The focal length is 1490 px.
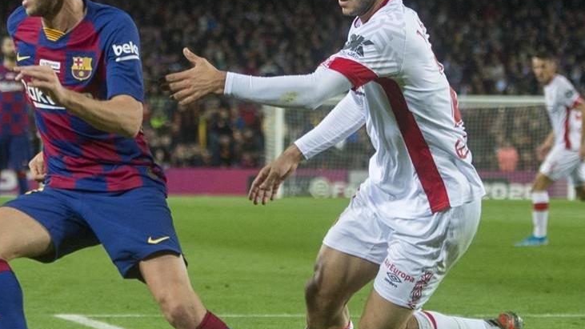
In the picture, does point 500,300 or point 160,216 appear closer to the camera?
point 160,216

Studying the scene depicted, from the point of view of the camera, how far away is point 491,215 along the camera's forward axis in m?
23.2

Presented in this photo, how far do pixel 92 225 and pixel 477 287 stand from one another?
23.1 ft

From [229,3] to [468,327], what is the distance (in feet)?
111

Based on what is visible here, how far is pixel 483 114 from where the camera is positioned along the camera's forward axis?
31721mm

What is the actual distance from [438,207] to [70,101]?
5.20 feet

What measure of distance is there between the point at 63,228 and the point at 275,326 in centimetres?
393

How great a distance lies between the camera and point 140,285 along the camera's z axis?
12.0 m

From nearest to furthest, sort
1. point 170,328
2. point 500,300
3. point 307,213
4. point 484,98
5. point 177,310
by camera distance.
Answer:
point 177,310 < point 170,328 < point 500,300 < point 307,213 < point 484,98

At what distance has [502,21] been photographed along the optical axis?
132ft

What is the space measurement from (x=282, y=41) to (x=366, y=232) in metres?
32.5

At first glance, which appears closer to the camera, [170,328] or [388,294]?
[388,294]

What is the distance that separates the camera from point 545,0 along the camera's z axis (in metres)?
41.4

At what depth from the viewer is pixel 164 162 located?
104ft

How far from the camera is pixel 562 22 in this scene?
132 feet

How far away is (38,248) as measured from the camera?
535 cm

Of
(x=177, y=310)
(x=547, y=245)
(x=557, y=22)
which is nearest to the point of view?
(x=177, y=310)

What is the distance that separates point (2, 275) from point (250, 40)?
32.9 metres

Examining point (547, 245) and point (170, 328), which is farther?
point (547, 245)

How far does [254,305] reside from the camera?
1055 cm

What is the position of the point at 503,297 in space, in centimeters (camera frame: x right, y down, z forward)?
(160, 101, 1130)

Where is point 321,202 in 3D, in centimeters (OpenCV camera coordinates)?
(54, 71, 2802)

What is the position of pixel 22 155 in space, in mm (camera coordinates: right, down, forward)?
(-3367, -110, 18521)
